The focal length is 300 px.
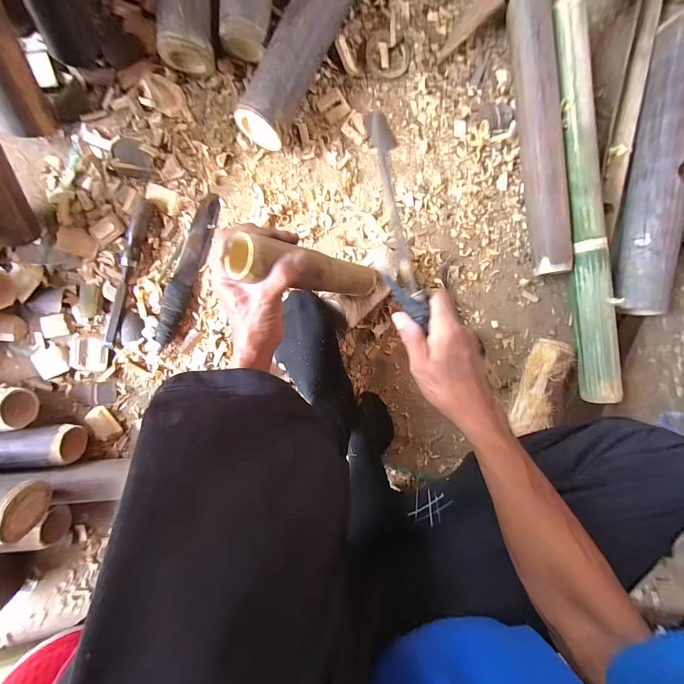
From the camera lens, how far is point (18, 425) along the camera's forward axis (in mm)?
443

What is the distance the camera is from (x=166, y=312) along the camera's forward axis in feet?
1.558

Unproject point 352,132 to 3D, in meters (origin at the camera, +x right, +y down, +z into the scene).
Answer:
(0.017, -0.353, 0.497)

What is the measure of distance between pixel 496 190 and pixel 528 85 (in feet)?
0.502

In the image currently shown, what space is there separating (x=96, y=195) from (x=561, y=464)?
778mm

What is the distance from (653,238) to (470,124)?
1.179ft

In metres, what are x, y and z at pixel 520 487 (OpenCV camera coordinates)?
(0.174, 0.142, 0.288)

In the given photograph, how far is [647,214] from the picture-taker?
499 mm

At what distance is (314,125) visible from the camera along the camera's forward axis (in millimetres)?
491

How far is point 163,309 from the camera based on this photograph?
0.473m

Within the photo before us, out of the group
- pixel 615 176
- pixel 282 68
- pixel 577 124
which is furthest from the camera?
pixel 615 176

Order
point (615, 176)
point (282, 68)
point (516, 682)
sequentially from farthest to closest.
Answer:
point (615, 176)
point (282, 68)
point (516, 682)

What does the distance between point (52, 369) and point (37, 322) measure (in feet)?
0.254

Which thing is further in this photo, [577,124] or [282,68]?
[577,124]

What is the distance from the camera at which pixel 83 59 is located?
0.432m

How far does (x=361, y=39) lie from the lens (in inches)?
18.98

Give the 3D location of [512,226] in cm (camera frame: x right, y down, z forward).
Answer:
(31.3, -21.1, 54.1)

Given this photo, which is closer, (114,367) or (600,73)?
(114,367)

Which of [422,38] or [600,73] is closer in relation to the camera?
[422,38]

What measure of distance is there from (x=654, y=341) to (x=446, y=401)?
57.6cm

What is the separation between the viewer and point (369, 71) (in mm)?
493

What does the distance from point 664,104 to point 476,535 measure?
0.743 metres

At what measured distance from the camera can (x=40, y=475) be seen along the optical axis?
1.428ft
